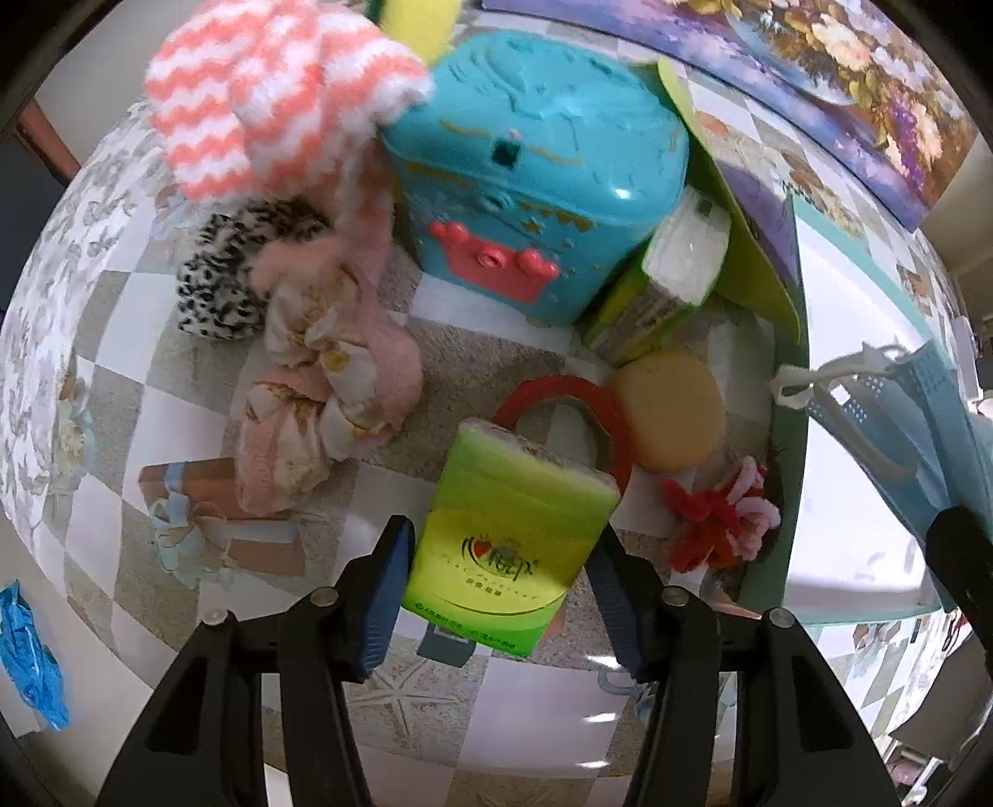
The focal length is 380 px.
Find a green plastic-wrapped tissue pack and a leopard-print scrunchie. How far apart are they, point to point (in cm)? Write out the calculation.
Green plastic-wrapped tissue pack: pixel (511, 537), depth ≈ 10.0 cm
Leopard-print scrunchie: pixel (227, 283), depth ≈ 11.7 cm
Difference across the image ≈ 14.2 cm
Depth difference = 11.7 − 10.0 = 1.7 cm
Distance = √(difference across the image² + depth difference²) = √(14.2² + 1.7²) = 14.3 cm
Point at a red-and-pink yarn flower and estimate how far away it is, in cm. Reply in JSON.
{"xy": [723, 518], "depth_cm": 12.3}
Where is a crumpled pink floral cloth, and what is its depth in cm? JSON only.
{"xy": [323, 397], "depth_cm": 11.4}
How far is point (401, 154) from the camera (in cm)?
7.3
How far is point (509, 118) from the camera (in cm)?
6.6
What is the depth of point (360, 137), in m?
0.068
